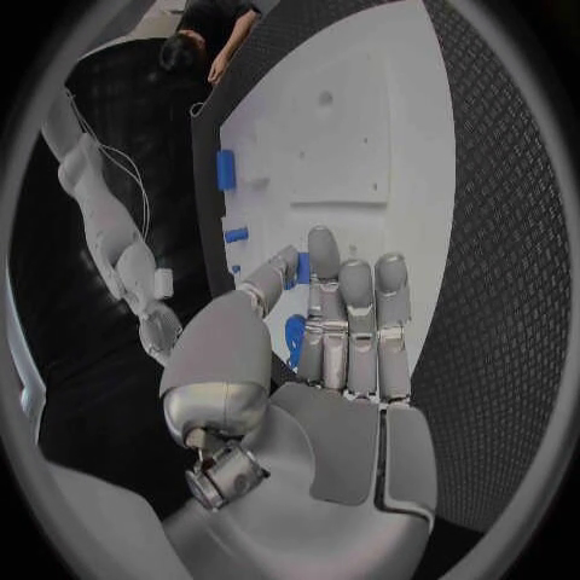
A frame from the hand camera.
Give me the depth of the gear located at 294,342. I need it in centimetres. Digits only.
22.1
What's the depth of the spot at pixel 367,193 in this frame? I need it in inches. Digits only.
4.5
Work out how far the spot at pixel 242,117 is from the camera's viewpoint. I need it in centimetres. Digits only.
21.1
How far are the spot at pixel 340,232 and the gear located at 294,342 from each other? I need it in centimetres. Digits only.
13.3
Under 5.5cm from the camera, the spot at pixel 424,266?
No.
